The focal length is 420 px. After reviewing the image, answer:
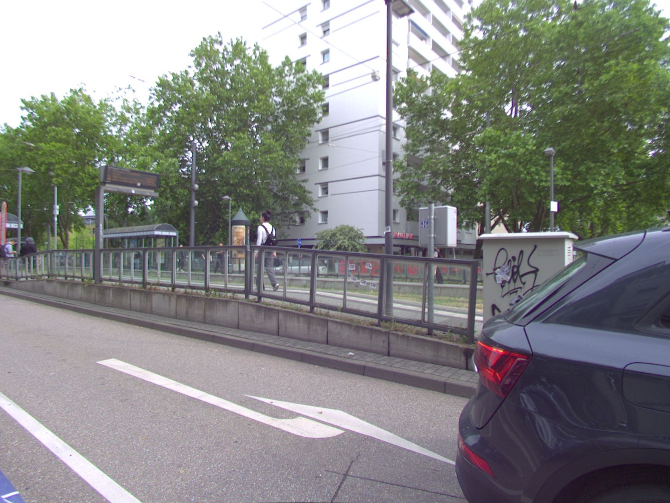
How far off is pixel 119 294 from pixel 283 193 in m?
32.1

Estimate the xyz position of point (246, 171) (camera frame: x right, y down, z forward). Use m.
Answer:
(-7.57, -6.59, 35.09)

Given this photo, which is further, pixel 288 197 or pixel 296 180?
pixel 288 197

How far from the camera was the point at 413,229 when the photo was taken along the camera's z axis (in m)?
44.4

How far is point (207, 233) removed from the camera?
57.7 m

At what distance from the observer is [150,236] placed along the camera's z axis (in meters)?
27.1

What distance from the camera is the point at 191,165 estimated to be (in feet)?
144

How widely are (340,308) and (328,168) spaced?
3827 cm

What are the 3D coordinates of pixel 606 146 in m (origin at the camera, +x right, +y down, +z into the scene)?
(15.94, -6.01, 25.76)

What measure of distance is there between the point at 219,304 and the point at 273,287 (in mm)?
1365

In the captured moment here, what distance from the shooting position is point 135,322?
27.6 feet

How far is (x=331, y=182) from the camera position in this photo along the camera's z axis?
141 feet

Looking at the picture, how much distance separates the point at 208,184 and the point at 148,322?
3466 cm

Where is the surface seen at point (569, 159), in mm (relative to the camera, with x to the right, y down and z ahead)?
(14518, -5592, 26992)

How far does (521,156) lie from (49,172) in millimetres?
44164

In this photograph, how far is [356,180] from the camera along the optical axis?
41.0 m

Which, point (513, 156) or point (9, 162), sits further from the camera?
point (9, 162)

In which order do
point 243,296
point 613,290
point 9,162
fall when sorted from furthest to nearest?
point 9,162, point 243,296, point 613,290

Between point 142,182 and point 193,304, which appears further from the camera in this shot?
point 142,182

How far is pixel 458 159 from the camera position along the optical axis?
3393 cm

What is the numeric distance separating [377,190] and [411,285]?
25.7m

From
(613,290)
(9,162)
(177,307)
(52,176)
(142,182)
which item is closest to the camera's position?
(613,290)

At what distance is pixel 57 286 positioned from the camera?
1246 centimetres
